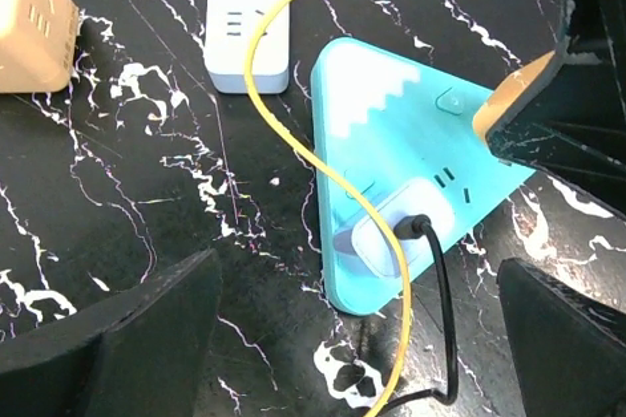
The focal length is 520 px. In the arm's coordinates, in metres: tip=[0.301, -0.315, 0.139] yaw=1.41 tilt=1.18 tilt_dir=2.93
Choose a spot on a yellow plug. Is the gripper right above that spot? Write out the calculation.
Yellow plug: pixel (8, 15)
Where the gripper would land: (340, 306)
Gap right in the image ≈ -0.155 m
Gap up in the image ≈ 0.123 m
Image right, in the arm's axes = (cos(yaw), sin(yaw)) = (cos(1.41), sin(1.41)) = (0.160, 0.987)
Image up, in the arm's axes = (-sin(yaw), cos(yaw)) = (-0.987, 0.160)
Move = gap right × image right + gap up × image up = -0.155 × (0.160, 0.987) + 0.123 × (-0.987, 0.160) = (-0.146, -0.133) m
Goal = tip + move = (0.301, -0.315) + (-0.146, -0.133) = (0.155, -0.448) m
Distance to move = √((-0.146)² + (-0.133)²) = 0.197 m
Lined up (within 0.02 m)? 0.197 ≥ 0.02, so no
